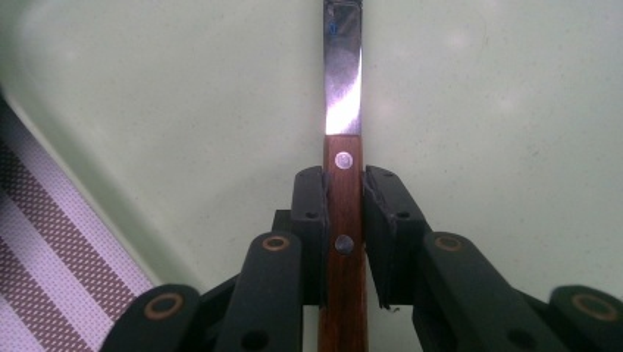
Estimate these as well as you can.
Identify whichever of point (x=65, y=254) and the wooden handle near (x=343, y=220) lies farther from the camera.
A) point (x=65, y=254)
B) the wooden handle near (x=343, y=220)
A)

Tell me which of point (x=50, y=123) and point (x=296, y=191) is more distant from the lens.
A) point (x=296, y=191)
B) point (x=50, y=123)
B)

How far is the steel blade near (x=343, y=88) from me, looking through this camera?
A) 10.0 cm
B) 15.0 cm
A)

